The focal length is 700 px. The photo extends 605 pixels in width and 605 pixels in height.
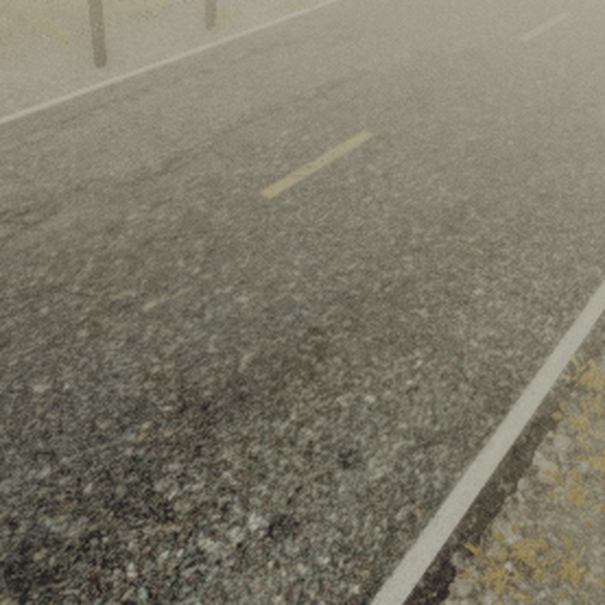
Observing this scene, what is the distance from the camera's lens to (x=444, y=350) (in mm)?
6493

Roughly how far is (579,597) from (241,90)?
789 centimetres

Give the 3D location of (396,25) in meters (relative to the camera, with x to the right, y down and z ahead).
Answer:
(1.69, -5.01, 12.93)

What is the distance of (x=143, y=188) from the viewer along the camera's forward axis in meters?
7.92

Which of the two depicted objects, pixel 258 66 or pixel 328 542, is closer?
pixel 328 542

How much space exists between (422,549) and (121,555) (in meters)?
2.11

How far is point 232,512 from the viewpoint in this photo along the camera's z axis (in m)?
4.94

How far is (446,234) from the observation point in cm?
790

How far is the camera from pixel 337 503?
16.8 feet

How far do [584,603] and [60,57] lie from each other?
1031 cm

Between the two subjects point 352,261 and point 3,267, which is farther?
point 352,261

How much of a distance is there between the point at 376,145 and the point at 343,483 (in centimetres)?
531

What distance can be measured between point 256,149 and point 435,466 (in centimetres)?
493

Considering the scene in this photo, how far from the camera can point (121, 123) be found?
913 cm

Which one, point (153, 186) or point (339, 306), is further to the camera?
point (153, 186)

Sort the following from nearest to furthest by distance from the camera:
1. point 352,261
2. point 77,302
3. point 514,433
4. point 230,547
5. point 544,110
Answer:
point 230,547 → point 514,433 → point 77,302 → point 352,261 → point 544,110

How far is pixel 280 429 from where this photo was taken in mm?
5546

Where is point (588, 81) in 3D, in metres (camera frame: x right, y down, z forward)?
(4.68, -3.60, 11.74)

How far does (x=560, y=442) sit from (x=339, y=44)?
8.24m

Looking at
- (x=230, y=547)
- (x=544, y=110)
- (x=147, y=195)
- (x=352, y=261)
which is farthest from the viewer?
(x=544, y=110)

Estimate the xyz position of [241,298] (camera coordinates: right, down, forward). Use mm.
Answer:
(-590, -30, 6656)

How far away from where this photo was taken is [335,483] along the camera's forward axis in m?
5.24

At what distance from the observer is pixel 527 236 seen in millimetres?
8089
